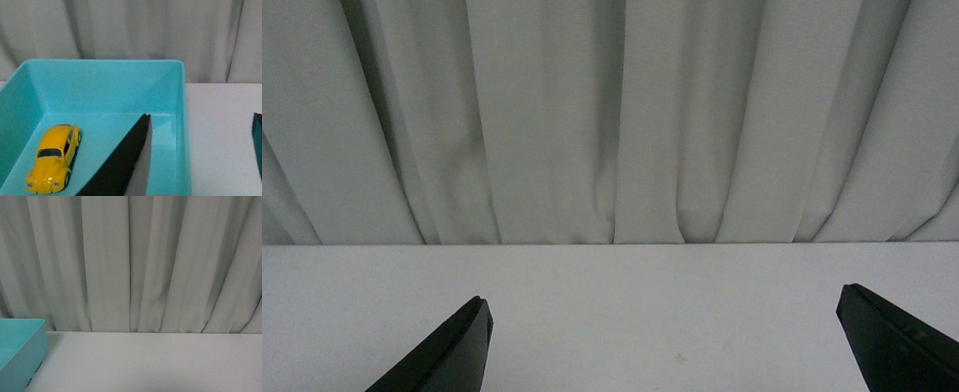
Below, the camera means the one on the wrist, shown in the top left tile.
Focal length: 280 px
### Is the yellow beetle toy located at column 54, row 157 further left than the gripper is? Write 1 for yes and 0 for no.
1

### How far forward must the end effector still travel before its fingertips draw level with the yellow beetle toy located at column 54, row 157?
16.3 cm

